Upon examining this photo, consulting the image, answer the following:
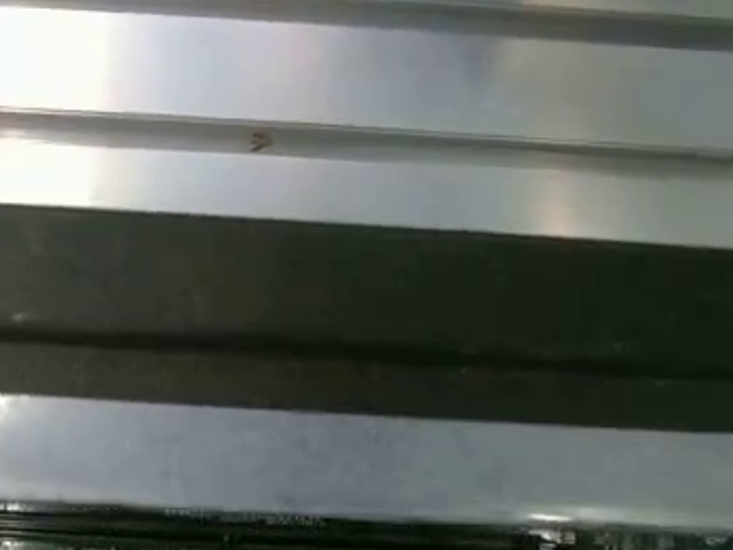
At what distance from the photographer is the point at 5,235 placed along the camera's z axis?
5.1 centimetres

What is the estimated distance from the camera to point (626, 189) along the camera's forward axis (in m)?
0.254

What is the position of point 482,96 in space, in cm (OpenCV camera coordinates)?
(3.2, -5.0, 25.2)

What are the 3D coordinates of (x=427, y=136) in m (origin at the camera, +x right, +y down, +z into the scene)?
(0.017, -0.039, 0.249)

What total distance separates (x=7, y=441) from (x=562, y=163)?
0.728 ft

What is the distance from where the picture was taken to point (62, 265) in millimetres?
51

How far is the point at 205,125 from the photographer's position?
0.789 feet

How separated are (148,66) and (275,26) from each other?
3.8cm

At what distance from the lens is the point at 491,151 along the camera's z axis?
252mm

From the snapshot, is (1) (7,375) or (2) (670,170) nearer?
(1) (7,375)

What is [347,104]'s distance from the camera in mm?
245

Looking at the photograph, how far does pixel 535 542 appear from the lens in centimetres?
19.6

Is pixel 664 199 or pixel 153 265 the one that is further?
pixel 664 199

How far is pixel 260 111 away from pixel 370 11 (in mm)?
44

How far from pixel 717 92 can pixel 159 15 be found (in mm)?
162

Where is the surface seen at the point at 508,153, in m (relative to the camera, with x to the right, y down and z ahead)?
(0.040, -0.034, 0.252)

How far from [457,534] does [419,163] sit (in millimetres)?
105

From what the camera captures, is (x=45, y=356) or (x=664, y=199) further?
(x=664, y=199)

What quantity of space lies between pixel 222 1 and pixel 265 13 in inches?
0.49

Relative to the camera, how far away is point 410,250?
5.6cm

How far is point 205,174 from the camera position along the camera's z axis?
236mm
